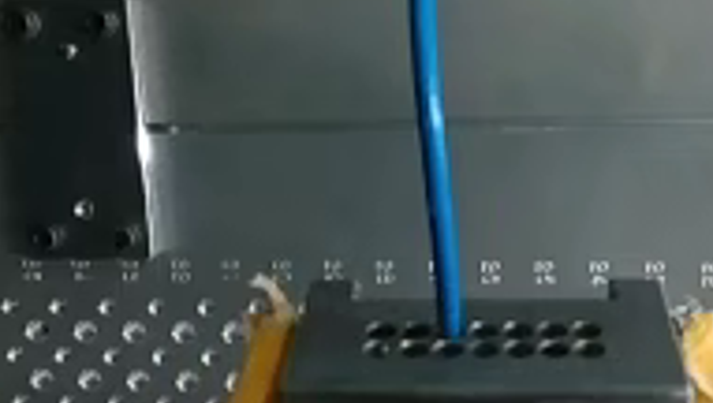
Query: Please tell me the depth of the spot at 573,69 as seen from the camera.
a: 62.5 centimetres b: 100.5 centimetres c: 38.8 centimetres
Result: c
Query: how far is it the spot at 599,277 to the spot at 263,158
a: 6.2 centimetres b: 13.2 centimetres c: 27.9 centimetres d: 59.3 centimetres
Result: b
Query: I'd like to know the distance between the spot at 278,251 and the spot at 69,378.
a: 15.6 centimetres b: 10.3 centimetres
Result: b
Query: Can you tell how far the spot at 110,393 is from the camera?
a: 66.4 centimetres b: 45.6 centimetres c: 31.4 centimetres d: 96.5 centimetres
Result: b
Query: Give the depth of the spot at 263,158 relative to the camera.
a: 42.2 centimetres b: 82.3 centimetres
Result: a
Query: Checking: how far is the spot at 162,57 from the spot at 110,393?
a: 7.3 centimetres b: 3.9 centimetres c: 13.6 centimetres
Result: c
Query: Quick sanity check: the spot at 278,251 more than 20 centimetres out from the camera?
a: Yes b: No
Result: a
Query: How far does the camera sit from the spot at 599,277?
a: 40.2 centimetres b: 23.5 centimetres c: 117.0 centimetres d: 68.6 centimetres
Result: a
